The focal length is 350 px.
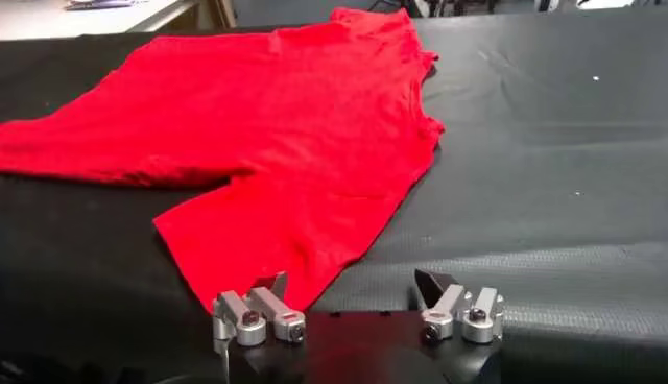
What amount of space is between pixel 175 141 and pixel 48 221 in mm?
130

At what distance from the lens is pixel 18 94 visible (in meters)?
0.468

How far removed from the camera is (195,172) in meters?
0.305

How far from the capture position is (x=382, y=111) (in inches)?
14.75

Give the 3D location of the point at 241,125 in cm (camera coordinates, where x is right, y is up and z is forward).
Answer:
(-10.3, 7.8, 37.2)

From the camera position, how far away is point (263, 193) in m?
0.283

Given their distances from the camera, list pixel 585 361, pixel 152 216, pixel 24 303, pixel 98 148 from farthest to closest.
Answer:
pixel 98 148
pixel 152 216
pixel 24 303
pixel 585 361

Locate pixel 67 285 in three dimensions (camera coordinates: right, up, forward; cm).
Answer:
(-19.2, -6.2, 24.2)

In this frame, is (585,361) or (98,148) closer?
(585,361)

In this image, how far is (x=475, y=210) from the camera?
278 millimetres

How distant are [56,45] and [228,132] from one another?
0.493 m

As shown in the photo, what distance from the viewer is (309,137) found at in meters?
0.347

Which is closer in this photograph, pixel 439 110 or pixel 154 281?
pixel 154 281

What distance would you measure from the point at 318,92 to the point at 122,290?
11.48 inches

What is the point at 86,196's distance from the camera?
308 millimetres

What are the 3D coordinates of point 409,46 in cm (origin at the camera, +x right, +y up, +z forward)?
(10.6, 22.1, 49.9)

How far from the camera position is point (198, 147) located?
34.4 cm

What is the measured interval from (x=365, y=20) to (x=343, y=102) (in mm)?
277

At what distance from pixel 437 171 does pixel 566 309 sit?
149 mm

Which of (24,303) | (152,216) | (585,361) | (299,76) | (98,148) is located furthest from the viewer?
(299,76)

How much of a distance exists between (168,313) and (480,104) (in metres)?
0.380

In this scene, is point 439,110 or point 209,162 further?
point 439,110

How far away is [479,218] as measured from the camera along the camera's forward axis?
271 mm
